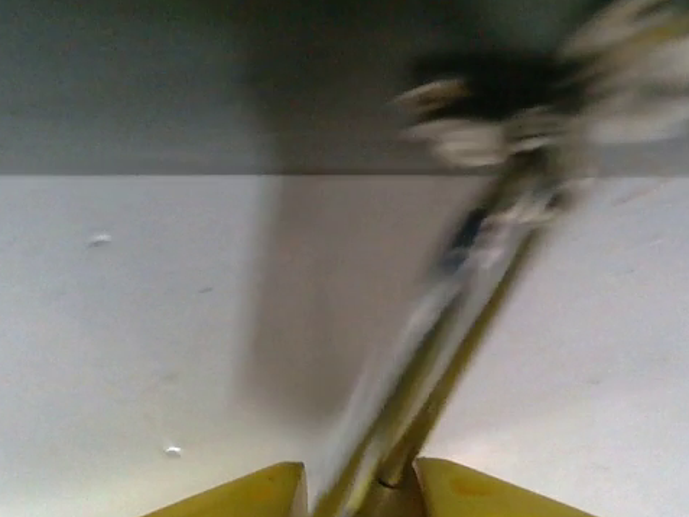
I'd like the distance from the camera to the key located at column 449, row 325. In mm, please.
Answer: Maybe 107 mm.
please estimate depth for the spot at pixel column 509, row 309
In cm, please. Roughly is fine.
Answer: 11 cm or so.
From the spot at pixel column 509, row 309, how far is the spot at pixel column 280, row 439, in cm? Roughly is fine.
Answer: 5 cm
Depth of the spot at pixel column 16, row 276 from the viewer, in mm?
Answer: Somewhere near 88 mm.
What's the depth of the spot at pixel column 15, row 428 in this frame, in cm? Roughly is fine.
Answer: Around 9 cm.
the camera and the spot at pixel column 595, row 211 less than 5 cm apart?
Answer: No
